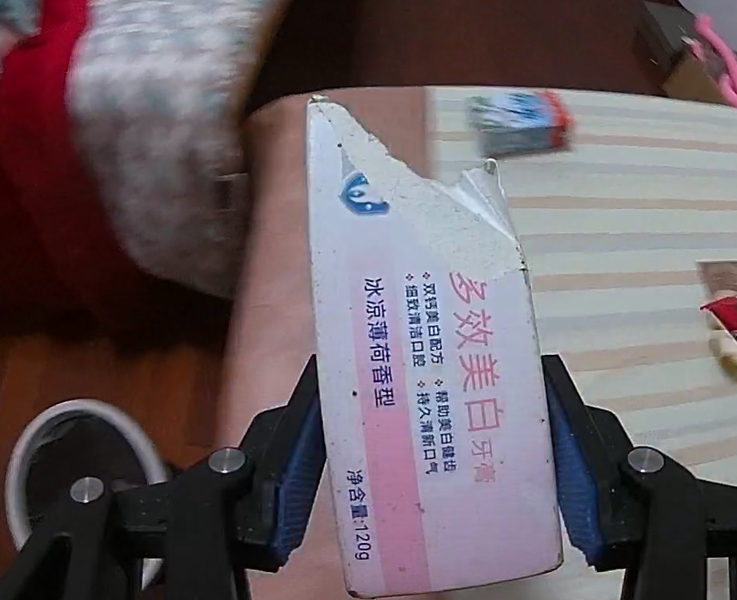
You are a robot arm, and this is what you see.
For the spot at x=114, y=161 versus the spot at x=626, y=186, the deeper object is the spot at x=114, y=161.
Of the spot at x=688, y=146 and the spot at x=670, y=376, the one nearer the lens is the spot at x=670, y=376.
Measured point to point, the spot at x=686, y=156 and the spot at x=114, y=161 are 27 inches apart.
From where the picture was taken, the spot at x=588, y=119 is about 18 inches away.
